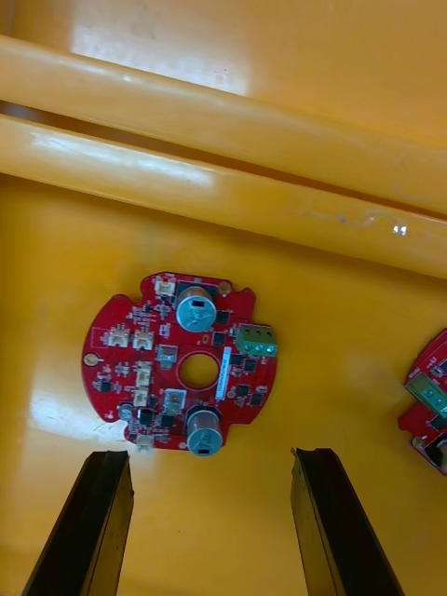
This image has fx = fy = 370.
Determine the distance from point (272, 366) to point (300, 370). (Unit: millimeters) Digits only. 14
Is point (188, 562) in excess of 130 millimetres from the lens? Yes
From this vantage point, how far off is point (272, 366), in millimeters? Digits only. 178
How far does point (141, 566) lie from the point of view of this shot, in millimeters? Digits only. 221
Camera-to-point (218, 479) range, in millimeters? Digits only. 200
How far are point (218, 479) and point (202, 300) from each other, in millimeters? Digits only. 111
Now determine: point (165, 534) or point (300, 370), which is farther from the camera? point (165, 534)
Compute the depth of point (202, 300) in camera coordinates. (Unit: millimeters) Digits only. 151
